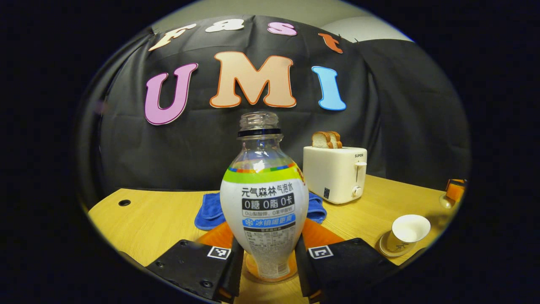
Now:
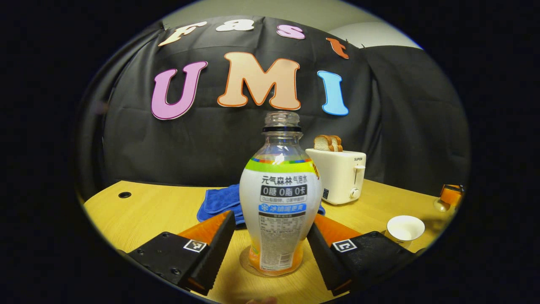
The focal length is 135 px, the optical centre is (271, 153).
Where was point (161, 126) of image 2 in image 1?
[156, 131]
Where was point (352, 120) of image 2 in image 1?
[350, 114]
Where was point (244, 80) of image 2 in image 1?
[236, 80]
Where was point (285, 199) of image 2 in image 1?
[270, 211]
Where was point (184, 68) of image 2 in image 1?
[175, 71]
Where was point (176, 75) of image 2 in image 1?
[167, 79]
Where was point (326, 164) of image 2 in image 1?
[325, 162]
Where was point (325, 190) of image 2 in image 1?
[326, 189]
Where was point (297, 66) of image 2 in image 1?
[290, 62]
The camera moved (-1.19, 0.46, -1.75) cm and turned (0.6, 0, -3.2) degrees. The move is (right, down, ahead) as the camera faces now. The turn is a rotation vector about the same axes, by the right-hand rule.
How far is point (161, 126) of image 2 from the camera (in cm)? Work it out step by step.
In image 1: (156, 131)
Lens distortion: too large to triangulate
Estimated depth: about 50.7 cm
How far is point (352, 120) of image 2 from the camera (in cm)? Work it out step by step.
In image 1: (350, 114)
Lens distortion: too large to triangulate
Estimated depth: about 70.1 cm
